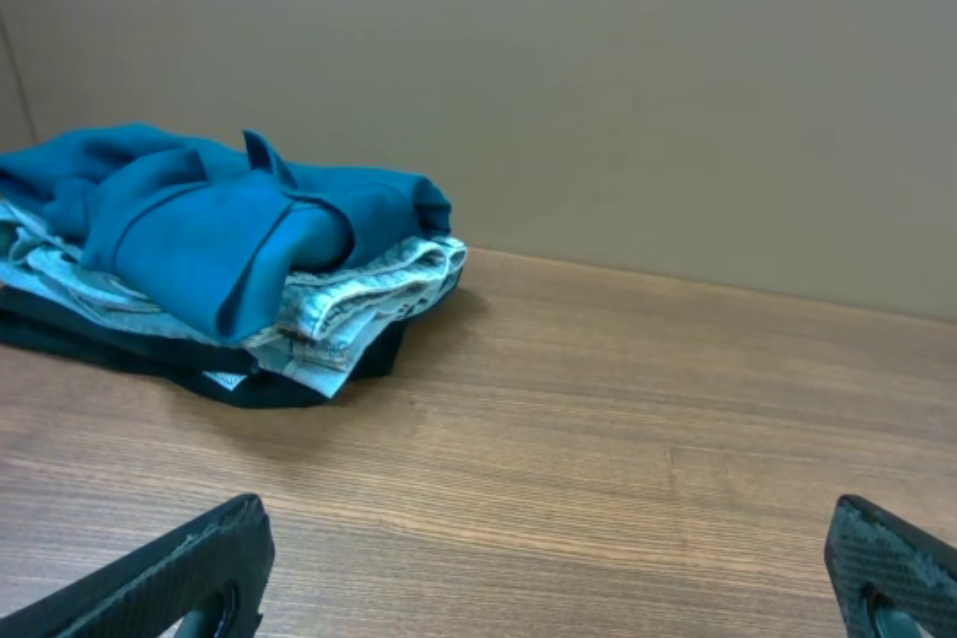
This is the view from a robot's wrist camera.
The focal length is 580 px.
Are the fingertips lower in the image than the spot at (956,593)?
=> No.
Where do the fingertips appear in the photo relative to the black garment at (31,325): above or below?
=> Below.
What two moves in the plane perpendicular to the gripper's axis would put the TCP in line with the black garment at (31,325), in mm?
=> 344 millimeters to the left / 95 millimeters down.
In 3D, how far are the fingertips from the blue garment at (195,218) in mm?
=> 310 millimeters.
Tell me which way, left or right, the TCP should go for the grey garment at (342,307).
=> Left.
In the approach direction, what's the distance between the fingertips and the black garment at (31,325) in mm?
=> 263 millimeters.
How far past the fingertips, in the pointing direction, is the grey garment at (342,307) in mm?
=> 243 millimeters.
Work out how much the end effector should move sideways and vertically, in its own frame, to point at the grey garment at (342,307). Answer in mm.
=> 127 millimeters to the left / 73 millimeters down.
